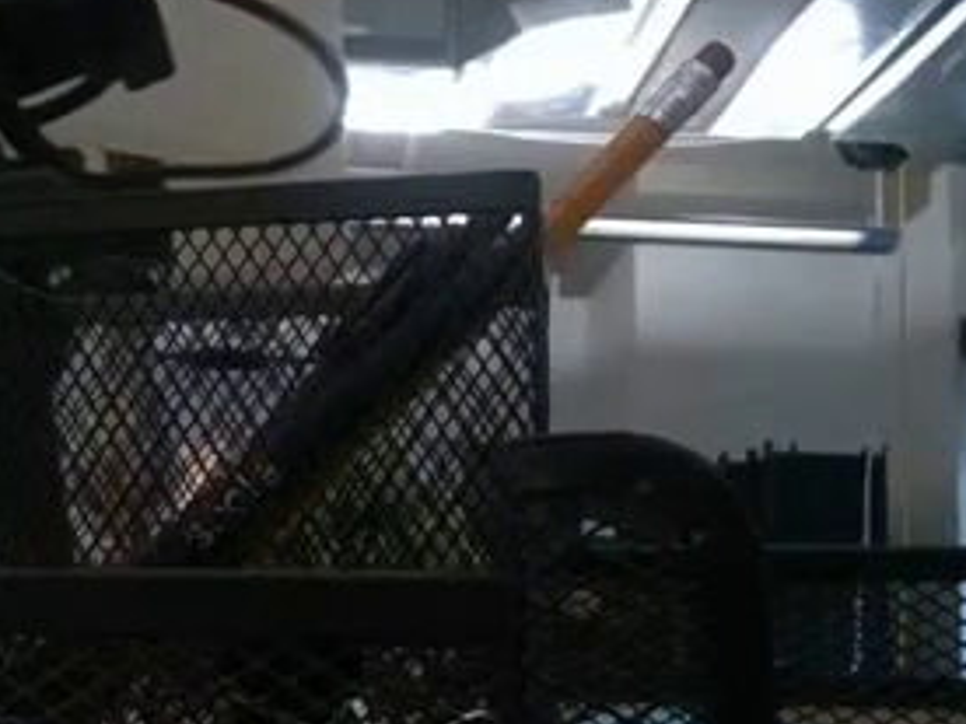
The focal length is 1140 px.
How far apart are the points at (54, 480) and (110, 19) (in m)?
0.152
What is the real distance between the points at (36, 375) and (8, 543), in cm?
6.7
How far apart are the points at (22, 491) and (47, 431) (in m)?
0.020
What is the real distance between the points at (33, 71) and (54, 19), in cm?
2.0
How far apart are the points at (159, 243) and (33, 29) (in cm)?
7.6
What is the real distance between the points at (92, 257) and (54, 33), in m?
0.100
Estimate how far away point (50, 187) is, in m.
0.302
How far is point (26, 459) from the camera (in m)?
0.350
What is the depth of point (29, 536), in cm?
35.2
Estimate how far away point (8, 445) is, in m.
0.349
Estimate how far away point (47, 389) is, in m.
0.350
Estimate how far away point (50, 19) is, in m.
0.364
